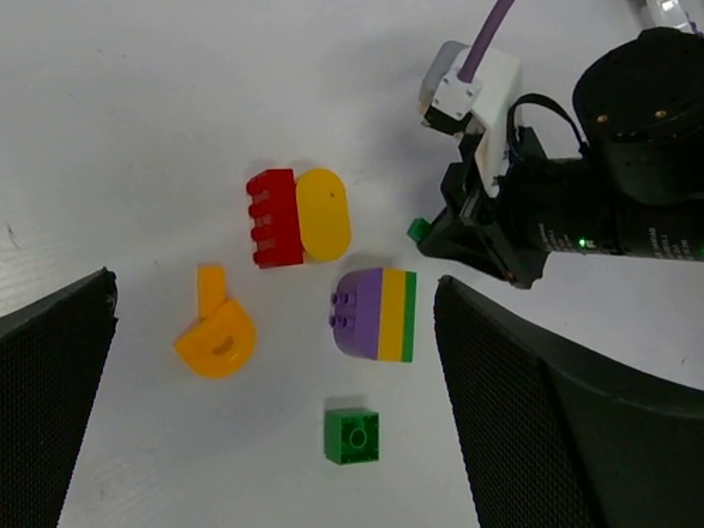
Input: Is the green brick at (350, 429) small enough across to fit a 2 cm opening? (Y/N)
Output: N.
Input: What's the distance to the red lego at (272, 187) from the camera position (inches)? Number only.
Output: 14
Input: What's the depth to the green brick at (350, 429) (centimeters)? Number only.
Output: 37
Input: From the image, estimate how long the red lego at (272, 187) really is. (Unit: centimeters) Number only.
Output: 6
